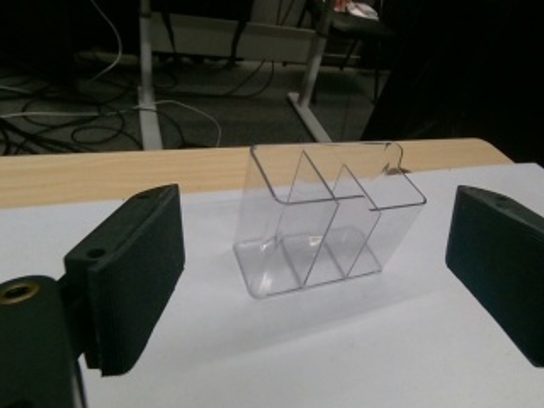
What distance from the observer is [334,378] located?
0.824ft

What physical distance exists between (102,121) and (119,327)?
1.61 metres

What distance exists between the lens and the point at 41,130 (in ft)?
4.59

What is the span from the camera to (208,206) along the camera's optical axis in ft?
1.15

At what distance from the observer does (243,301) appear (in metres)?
0.28

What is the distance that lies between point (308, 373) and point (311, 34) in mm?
1592

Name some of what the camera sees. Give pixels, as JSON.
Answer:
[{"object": "clear divider", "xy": [323, 221]}]

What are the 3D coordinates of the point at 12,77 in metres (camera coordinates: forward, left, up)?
(1.609, 1.092, 0.535)

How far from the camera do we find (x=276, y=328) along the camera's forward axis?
0.890ft

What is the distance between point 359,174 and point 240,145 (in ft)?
4.20

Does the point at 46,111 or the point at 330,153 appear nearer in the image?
the point at 330,153

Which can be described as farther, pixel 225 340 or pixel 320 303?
pixel 320 303

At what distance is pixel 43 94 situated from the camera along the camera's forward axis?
1.55 meters

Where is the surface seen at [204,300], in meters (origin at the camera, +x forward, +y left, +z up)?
(0.278, 0.050, -0.072)

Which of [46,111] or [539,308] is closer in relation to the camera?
[539,308]

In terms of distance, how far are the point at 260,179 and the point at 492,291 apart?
0.19m

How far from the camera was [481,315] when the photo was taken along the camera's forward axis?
0.31 metres

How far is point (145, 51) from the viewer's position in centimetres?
146.0
